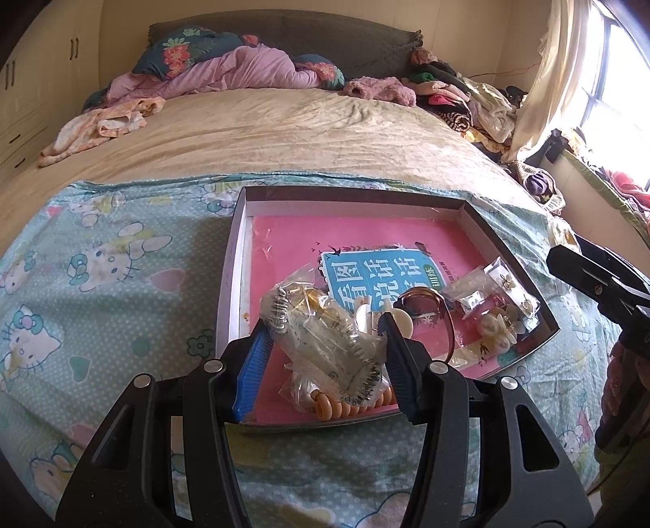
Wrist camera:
What's the range from the camera to the point at <321, 228> in cm?
=> 27.3
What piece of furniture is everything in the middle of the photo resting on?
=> A bed
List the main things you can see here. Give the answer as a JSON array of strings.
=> ["shallow box with a pink inside", "blue card", "brown bangle", "clear plastic packets", "patterned cloth", "pillow", "pile of clothes", "curtain", "window", "cupboard", "black gripper"]
Compare the shallow box at pixel <230, 280> with the point at <126, 243>: which one is closer to the camera?
=> shallow box at pixel <230, 280>
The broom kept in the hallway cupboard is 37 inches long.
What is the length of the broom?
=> 37 inches
I wonder if the point at <139, 99> is further away from the camera than the point at <484, 245>.
=> yes
How much distance separates the camera from the point at <336, 284> in cm?
=> 21.8
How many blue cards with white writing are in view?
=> There is one blue card with white writing.
